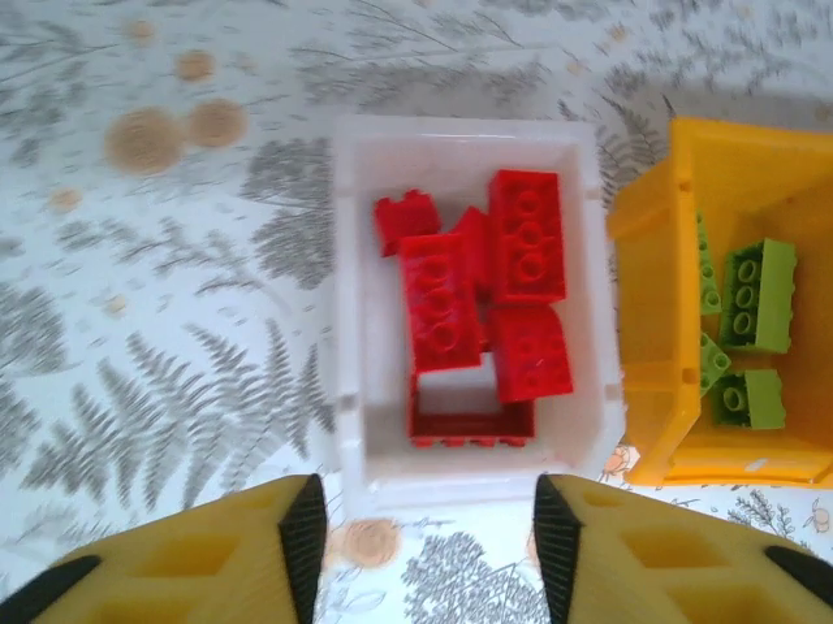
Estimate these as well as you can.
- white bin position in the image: (348, 390)
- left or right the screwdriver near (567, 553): Not visible
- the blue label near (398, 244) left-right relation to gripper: Not in the image
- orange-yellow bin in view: Yes
